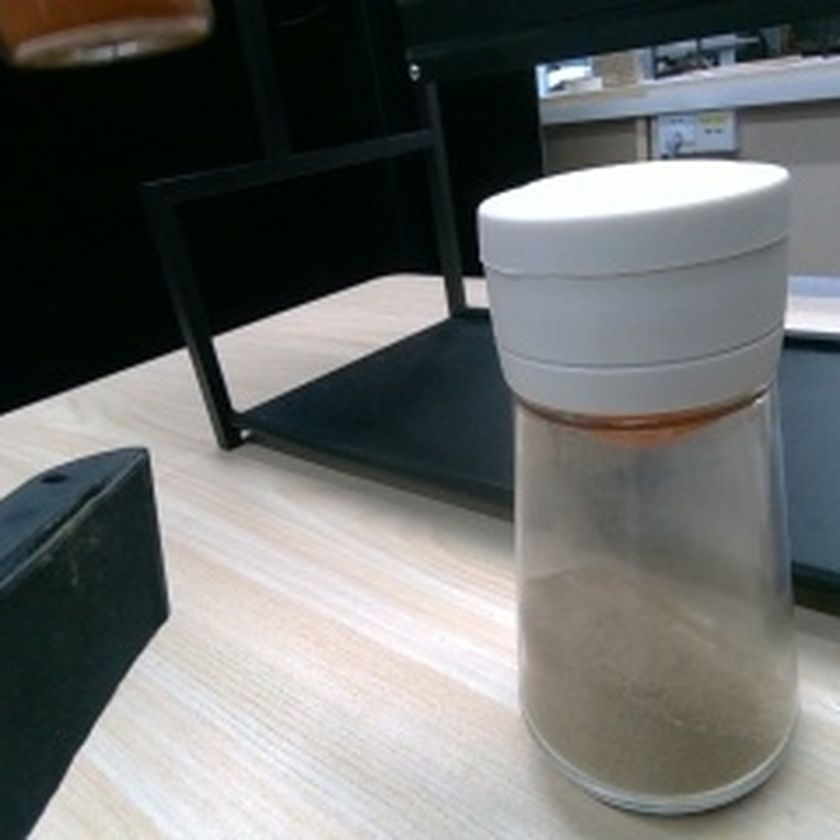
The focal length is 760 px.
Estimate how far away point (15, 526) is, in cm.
7.0
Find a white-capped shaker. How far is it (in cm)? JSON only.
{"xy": [645, 474], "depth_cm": 14.4}
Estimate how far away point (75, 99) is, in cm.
125.5
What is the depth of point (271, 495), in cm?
34.4
